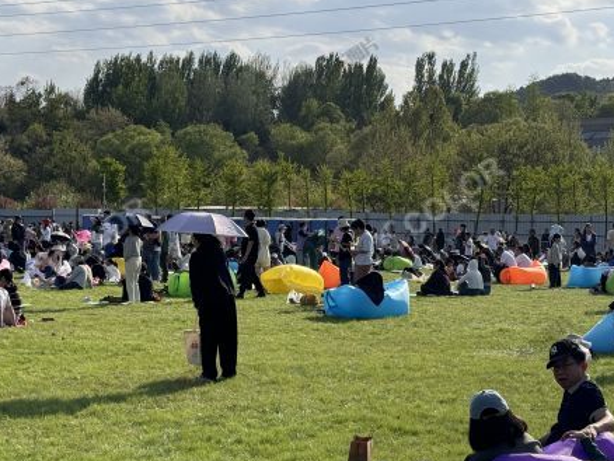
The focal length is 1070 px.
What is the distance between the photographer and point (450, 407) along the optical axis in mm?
10095

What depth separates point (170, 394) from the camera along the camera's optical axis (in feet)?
35.5

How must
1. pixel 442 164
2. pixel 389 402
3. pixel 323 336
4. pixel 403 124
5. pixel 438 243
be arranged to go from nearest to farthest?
pixel 389 402 → pixel 323 336 → pixel 438 243 → pixel 442 164 → pixel 403 124

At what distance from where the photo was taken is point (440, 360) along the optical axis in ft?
43.2

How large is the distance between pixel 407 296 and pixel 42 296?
7716 millimetres

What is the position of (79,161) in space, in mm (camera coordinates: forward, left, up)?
(73901, 15759, 4740)

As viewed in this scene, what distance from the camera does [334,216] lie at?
52647 millimetres

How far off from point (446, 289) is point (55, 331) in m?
9.81

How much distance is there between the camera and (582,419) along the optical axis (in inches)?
266

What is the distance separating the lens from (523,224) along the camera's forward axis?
48.8 meters

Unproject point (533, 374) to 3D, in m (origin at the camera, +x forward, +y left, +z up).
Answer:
(12.12, -2.58, -1.65)

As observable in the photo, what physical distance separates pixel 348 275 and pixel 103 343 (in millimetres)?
9542

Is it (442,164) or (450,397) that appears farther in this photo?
(442,164)

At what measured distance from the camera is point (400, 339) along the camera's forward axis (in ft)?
50.0

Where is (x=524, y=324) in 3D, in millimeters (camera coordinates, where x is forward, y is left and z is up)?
(17328, -3550, -1531)

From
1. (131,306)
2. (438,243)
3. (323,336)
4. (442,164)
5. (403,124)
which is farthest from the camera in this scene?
(403,124)

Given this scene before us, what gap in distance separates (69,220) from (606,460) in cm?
4376

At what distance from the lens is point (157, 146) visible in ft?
240

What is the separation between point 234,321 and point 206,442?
3194mm

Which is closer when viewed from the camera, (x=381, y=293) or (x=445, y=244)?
(x=381, y=293)

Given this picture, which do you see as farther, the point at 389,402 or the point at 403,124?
the point at 403,124

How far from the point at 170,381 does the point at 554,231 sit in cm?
2233

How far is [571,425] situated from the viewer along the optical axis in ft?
22.2
